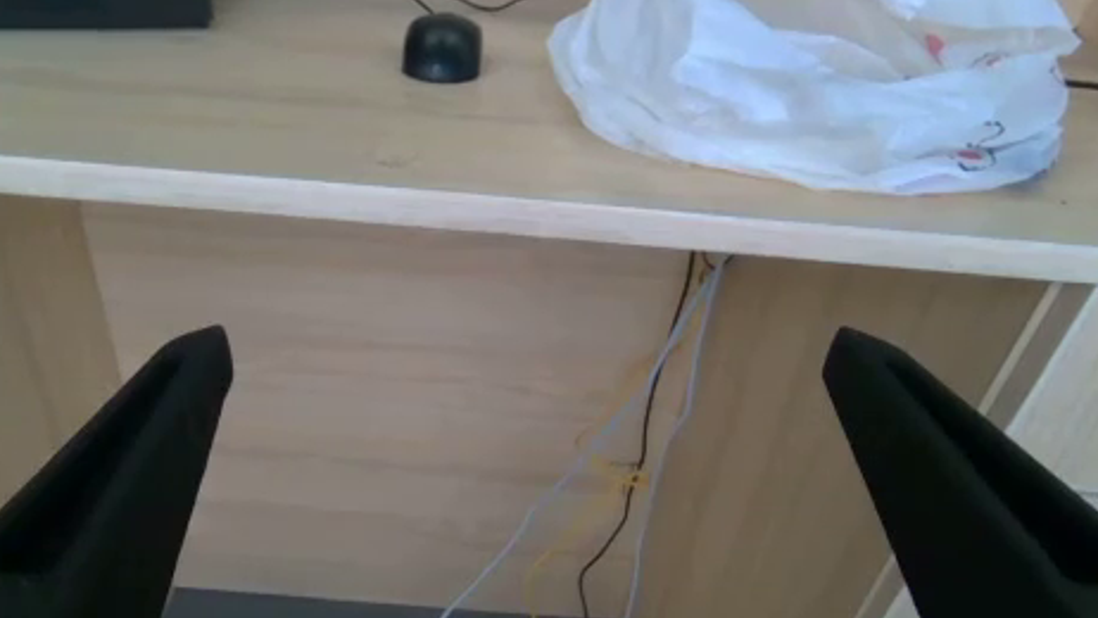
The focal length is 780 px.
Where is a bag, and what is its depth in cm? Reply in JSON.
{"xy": [707, 62], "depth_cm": 32.1}
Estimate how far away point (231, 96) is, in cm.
45.6
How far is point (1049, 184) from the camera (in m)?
0.411
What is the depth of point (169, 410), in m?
0.105
